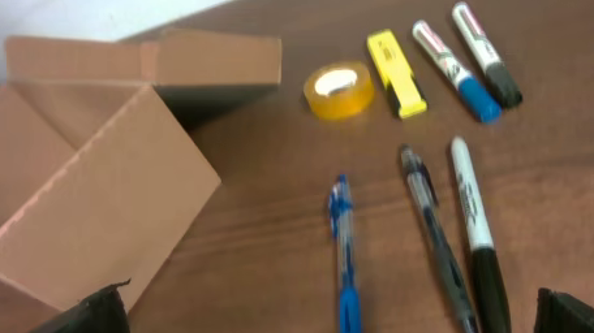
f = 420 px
(1) Do you need to move left to be aligned with the box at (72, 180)? Answer in JSON.
Solution: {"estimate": true}
(2) How far is it, along the gripper's heading, from the fingertips to the tape roll in centimeters? Answer in JSON.
Solution: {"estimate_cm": 27.9}
(3) how far in front of the tool tip is the box, along the approach
Measure in centimeters. Answer in JSON.
Solution: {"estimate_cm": 13.5}
